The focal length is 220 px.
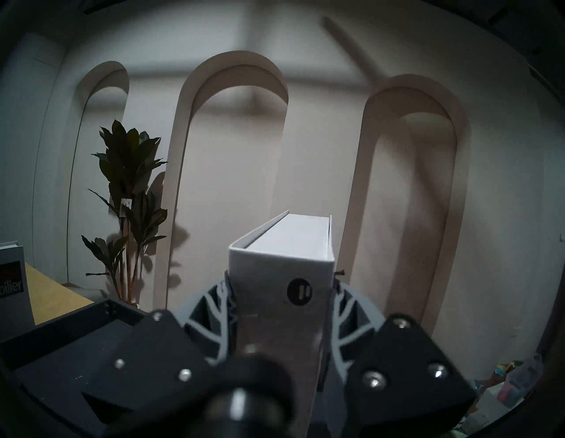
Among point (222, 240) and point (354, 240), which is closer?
point (354, 240)

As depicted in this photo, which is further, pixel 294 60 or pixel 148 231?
pixel 148 231

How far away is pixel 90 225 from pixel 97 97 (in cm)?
125.0

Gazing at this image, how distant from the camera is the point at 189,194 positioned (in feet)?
5.512

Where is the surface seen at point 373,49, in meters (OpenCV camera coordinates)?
(0.641, -1.161, 1.275)

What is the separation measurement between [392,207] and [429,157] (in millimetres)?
468

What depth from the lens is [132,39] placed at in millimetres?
1453

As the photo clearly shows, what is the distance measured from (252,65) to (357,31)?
0.808m

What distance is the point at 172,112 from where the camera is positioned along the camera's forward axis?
1446 millimetres

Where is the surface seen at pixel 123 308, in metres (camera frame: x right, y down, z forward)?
(-0.378, 0.216, 0.470)

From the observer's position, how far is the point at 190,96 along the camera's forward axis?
5.115 ft

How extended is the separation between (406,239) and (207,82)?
6.460 feet

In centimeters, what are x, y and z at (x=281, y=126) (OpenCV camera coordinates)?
(1.8, -69.1, 156.3)

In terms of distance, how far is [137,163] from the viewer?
133.1cm

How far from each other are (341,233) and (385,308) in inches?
29.09

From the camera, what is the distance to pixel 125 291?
5.061ft

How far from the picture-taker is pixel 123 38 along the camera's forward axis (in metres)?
1.462

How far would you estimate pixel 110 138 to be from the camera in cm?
116.2

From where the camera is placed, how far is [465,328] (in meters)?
1.298

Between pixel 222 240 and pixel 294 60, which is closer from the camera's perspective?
pixel 294 60

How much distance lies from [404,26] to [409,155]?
3.180 ft
